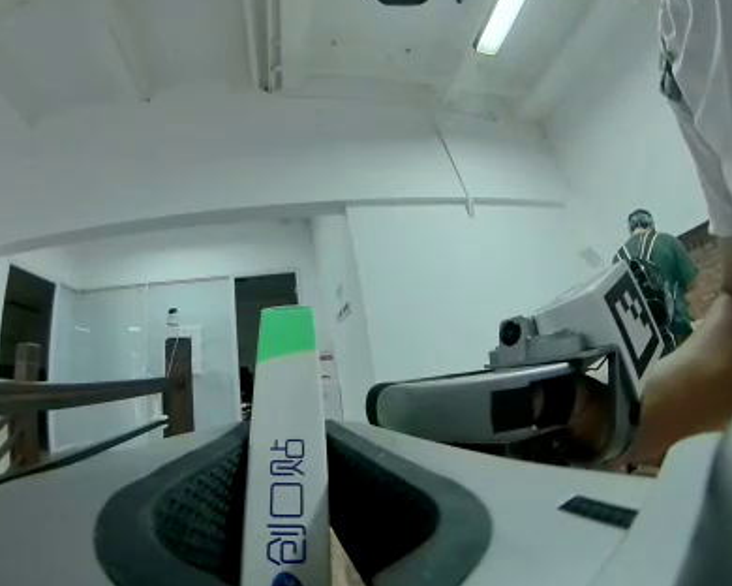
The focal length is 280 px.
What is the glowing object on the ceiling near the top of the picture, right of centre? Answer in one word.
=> Light
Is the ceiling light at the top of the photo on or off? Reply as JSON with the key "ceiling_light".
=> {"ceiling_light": "on"}
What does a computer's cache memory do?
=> Keeps frequently used data quickly accessible.
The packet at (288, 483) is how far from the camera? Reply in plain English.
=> About 0.08 metres from the camera.
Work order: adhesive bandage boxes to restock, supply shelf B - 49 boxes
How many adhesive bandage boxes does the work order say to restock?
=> The work order says to restock 49 boxes.
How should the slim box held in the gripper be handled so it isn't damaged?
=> Grip it gently, without crushing it.
